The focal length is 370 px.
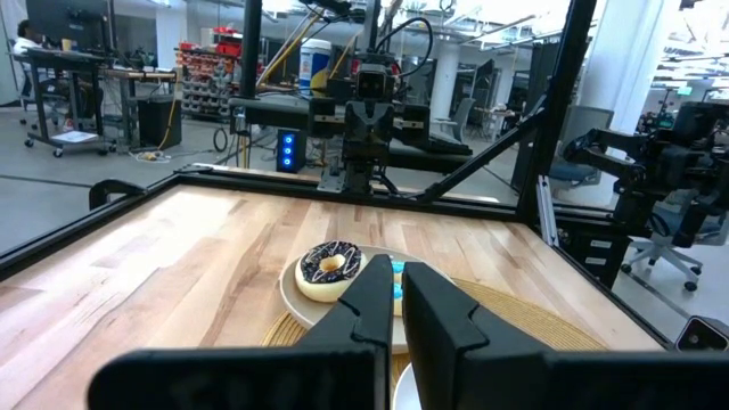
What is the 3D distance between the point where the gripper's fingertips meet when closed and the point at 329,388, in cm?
7.6

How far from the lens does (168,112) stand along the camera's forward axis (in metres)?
3.774

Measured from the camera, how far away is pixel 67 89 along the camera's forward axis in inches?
142.93

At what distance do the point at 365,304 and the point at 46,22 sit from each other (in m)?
4.934

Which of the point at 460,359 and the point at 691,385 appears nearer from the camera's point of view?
the point at 691,385

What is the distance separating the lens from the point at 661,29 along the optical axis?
2969 millimetres

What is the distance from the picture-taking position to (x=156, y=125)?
12.403 ft

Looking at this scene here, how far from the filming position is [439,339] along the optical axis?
0.225ft

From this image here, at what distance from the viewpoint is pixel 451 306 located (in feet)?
0.238

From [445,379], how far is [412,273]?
3.0cm

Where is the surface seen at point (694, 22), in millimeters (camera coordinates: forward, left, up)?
(3344, -2987, 1709)

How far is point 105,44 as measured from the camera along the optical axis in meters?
3.702

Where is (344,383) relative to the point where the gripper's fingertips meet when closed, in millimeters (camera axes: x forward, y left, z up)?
(-74, 12, 2)

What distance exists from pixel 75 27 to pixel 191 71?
1.073 m

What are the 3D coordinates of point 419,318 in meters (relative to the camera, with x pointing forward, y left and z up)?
(0.081, -0.011, -0.024)

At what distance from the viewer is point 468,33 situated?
12.787 ft

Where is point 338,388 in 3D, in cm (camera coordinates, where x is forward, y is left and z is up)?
(3.5, 0.3, -1.7)

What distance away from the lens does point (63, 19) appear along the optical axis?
352.5 centimetres

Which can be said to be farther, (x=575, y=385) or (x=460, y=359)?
(x=460, y=359)
